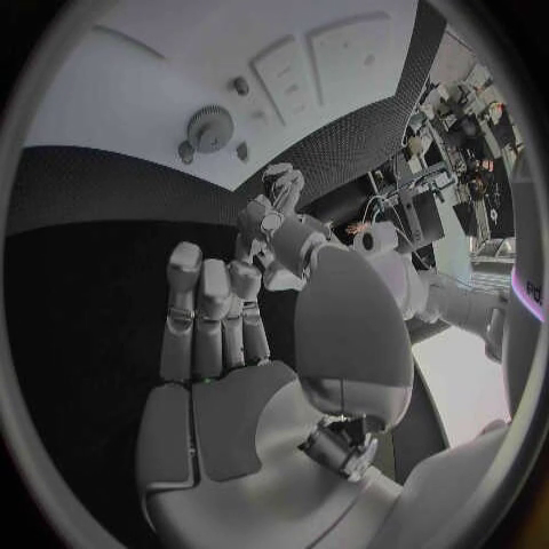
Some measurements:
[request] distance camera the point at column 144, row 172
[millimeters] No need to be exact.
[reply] About 164mm from the camera.
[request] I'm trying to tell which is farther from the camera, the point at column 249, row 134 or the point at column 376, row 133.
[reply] The point at column 376, row 133 is further.
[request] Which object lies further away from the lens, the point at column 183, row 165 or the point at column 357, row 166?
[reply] My answer is the point at column 357, row 166.
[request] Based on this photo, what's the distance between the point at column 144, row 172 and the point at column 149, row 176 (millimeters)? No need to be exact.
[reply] Approximately 13mm.
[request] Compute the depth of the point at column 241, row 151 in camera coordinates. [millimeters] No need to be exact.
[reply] Maybe 209mm.
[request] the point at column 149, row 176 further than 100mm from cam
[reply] Yep.
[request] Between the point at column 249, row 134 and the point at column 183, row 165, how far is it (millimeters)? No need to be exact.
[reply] approx 110mm
